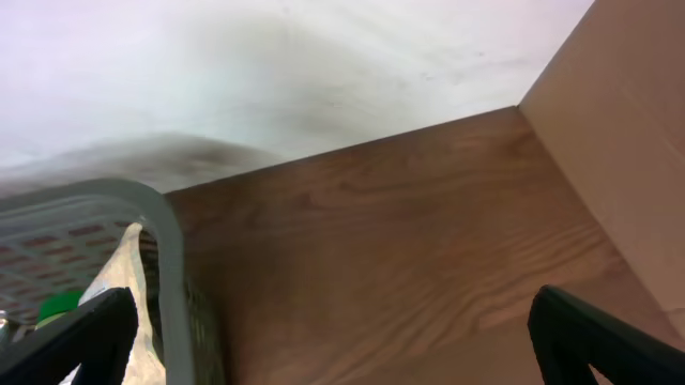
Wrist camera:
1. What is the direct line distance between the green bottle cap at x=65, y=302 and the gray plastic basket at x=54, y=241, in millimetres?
131 mm or so.
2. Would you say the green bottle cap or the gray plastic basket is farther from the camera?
The more distant is the green bottle cap.
